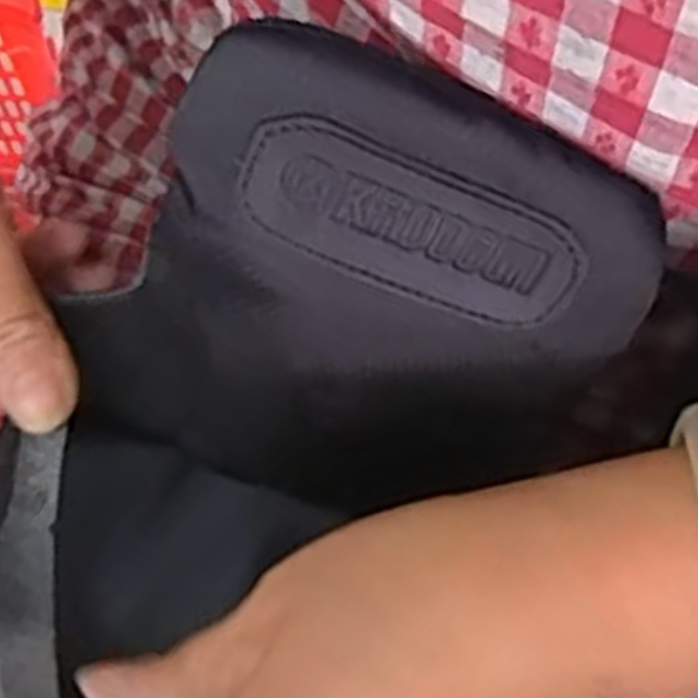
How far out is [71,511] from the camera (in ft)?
1.01

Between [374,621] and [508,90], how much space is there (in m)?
0.11

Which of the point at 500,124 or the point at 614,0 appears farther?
the point at 500,124

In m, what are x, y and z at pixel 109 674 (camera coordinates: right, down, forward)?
(-0.060, 0.082, 0.280)

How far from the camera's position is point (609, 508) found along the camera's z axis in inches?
9.47

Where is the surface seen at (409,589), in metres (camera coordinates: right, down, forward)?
(0.013, 0.052, 0.241)

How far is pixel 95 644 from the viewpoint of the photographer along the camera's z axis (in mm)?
294

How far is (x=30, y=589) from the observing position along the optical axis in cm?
30.3

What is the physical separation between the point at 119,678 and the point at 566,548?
119 mm

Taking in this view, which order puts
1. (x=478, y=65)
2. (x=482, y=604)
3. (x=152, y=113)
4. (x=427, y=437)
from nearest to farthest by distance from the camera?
(x=478, y=65) → (x=482, y=604) → (x=427, y=437) → (x=152, y=113)

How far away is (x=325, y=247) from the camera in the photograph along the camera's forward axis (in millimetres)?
241

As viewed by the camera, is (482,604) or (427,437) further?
(427,437)

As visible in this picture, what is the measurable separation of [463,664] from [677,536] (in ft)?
0.17

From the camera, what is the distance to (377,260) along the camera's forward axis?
0.24 m

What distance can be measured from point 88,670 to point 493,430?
120 millimetres

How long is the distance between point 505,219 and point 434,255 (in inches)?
0.71

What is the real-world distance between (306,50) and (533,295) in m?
0.07

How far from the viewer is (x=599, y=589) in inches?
9.35

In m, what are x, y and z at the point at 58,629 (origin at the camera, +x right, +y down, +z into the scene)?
(-0.077, 0.074, 0.293)

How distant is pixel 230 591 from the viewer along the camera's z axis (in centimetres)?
30.0

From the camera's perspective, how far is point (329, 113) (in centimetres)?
22.2

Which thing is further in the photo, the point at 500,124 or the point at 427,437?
the point at 427,437

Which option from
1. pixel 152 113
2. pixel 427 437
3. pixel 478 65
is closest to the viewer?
pixel 478 65
